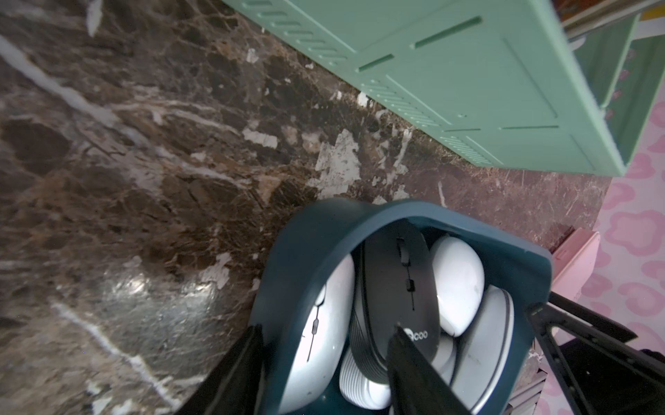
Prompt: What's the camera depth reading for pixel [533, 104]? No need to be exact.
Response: 99 millimeters

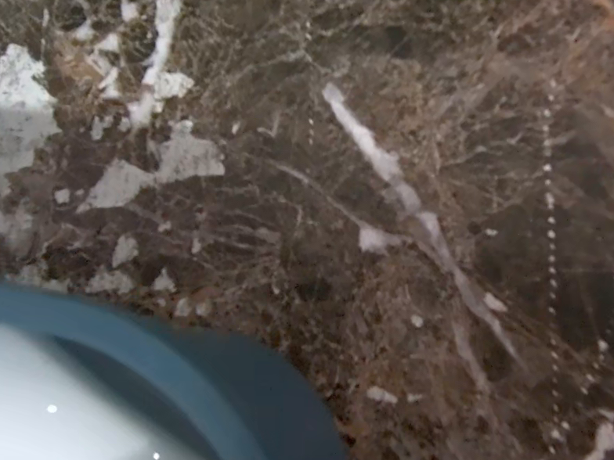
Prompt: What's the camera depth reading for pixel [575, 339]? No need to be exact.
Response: 122 millimeters

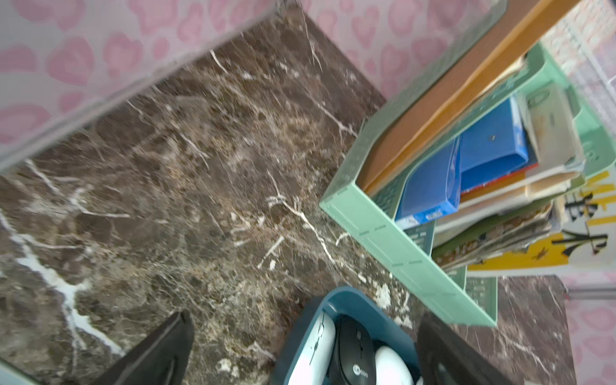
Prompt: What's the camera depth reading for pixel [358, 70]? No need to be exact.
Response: 606 millimeters

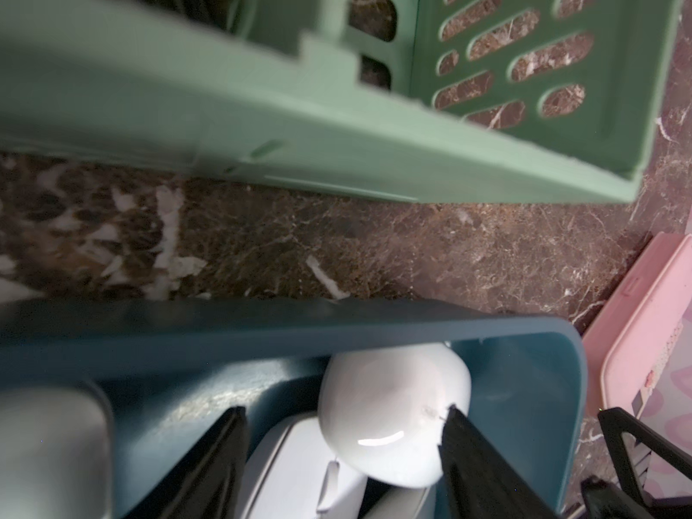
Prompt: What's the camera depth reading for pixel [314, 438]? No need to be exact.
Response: 117 millimeters

